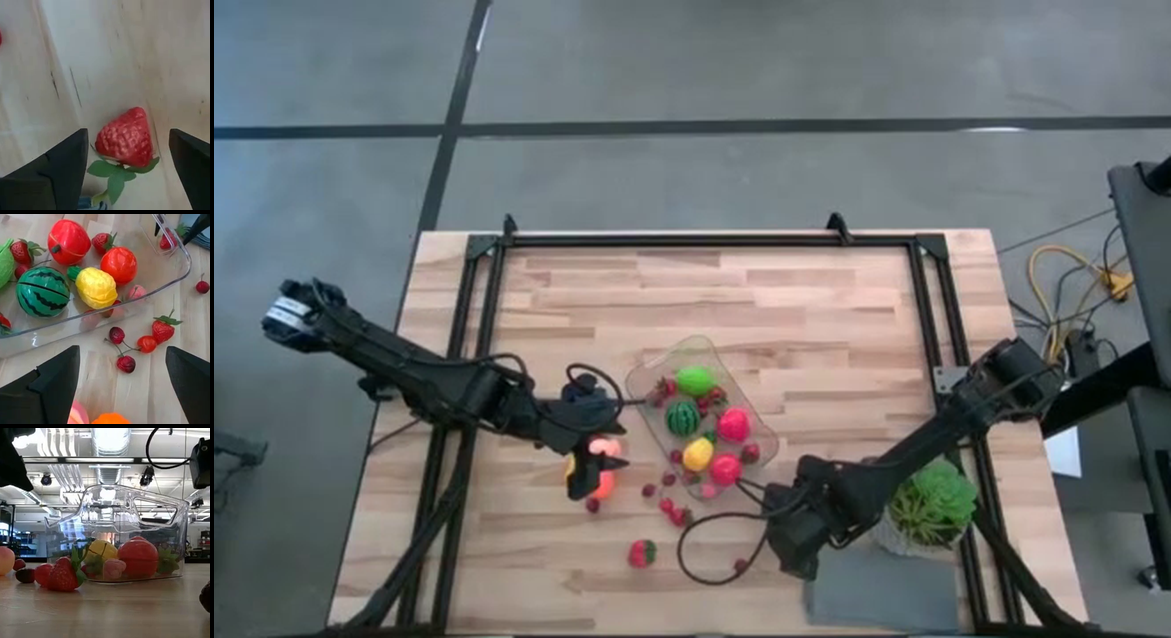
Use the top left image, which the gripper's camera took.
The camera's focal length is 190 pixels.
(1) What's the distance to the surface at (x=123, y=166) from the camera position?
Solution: Approximately 10.2 centimetres
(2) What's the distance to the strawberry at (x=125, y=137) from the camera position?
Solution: Approximately 9.5 centimetres
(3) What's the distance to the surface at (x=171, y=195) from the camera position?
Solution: Approximately 12.0 centimetres
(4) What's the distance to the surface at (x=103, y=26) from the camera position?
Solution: Approximately 11.2 centimetres
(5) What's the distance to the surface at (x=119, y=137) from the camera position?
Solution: Approximately 9.5 centimetres
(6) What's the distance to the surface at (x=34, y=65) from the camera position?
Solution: Approximately 12.0 centimetres
